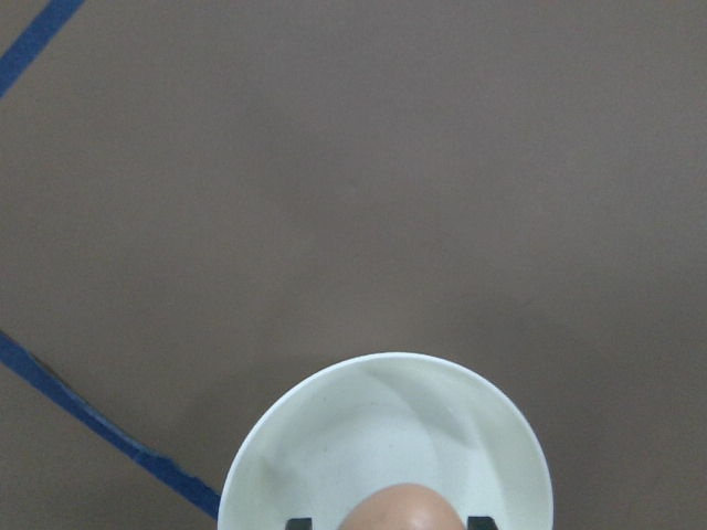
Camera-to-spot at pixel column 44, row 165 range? Around 213 mm
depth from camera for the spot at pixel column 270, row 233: Around 227 mm
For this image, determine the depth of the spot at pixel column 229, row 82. Around 222 mm
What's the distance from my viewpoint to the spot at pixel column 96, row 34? Around 215 mm
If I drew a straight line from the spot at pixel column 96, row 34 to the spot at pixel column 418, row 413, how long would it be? Around 209 mm
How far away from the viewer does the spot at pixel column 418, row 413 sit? Around 216 mm
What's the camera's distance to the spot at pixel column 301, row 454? Around 211 mm
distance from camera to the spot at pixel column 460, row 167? Around 235 mm
